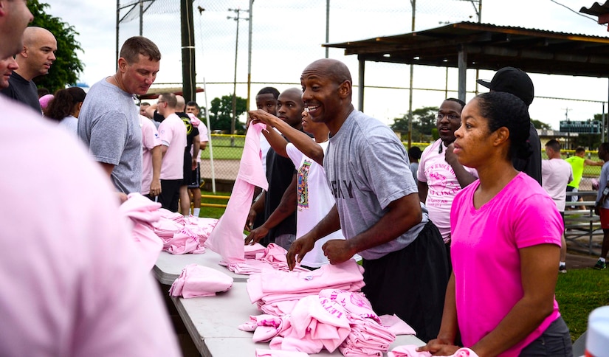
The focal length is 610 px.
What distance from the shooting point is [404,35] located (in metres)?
9.94

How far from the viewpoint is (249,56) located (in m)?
12.9

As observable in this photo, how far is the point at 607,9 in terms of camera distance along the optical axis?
21.1 ft

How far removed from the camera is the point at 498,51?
10109 millimetres

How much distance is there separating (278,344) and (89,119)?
2.06m

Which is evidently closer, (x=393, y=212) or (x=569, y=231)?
(x=393, y=212)

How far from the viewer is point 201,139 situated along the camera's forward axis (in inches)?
419

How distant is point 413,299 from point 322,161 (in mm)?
1069

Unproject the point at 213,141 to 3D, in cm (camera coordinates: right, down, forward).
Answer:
(-313, -126, 2102)

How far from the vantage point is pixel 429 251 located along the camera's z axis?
3.06 m

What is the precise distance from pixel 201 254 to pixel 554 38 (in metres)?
7.58

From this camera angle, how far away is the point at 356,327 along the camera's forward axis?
229cm

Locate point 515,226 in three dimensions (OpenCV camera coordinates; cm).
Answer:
(69, 16, 200)

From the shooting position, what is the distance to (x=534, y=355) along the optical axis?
204 centimetres

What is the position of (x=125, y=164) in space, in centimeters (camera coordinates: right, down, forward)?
(-112, -9, 383)

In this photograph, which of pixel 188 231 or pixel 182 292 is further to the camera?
pixel 188 231

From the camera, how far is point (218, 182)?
52.2 feet

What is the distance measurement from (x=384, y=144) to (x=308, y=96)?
57 cm

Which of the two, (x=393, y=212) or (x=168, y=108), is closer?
(x=393, y=212)

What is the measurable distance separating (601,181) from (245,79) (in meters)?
7.45

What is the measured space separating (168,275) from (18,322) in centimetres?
303

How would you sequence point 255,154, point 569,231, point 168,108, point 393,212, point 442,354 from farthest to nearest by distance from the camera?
point 569,231
point 168,108
point 255,154
point 393,212
point 442,354

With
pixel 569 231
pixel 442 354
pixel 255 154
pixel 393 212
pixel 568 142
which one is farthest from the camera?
pixel 568 142
